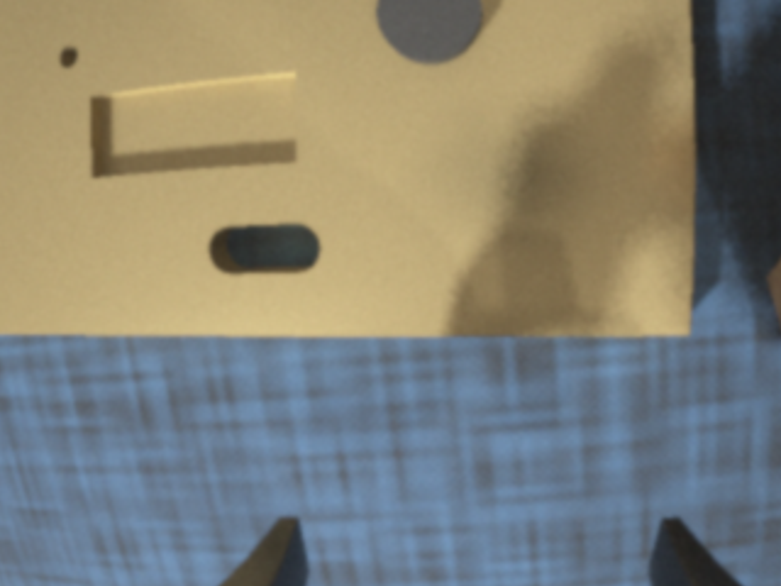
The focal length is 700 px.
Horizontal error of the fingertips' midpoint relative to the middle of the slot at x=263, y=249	3 inches
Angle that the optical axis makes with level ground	77 deg
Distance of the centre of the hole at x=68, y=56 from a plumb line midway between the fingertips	6 inches
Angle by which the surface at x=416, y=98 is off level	0 deg
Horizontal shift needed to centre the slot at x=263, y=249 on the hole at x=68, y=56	3 inches
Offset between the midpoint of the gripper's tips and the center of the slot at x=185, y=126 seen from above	4 inches
